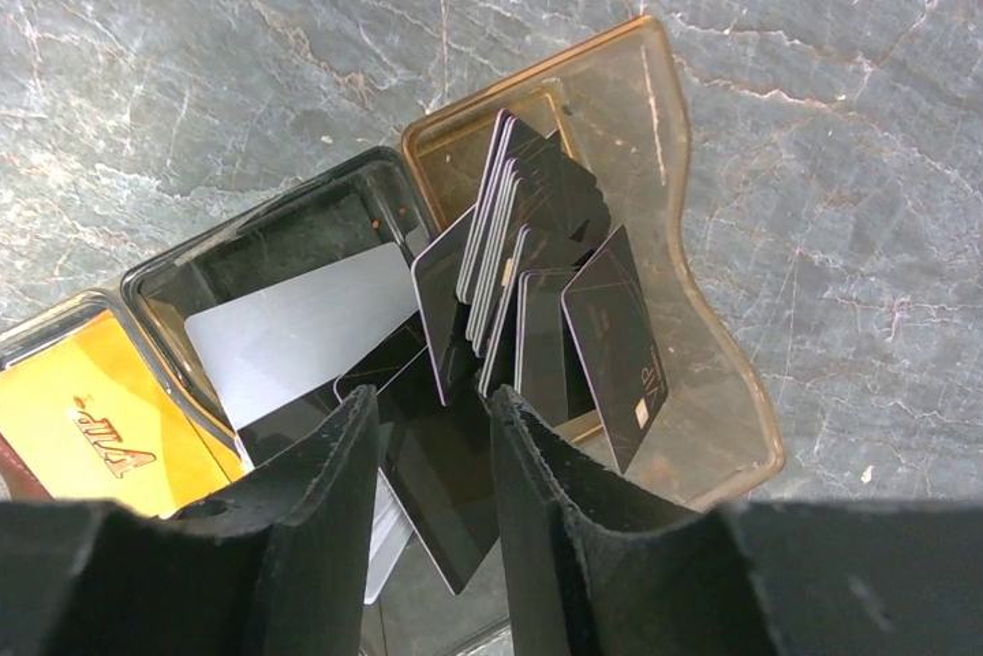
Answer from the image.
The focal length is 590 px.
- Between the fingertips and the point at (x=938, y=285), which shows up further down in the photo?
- The fingertips.
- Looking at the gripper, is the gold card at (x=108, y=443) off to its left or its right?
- Left.
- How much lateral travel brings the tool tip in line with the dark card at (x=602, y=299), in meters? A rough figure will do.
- 0.06 meters to the right.
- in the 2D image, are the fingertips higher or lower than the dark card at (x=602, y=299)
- Lower.
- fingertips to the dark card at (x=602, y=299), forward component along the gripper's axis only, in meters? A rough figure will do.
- 0.06 meters.
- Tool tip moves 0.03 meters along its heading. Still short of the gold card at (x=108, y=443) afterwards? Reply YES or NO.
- NO.
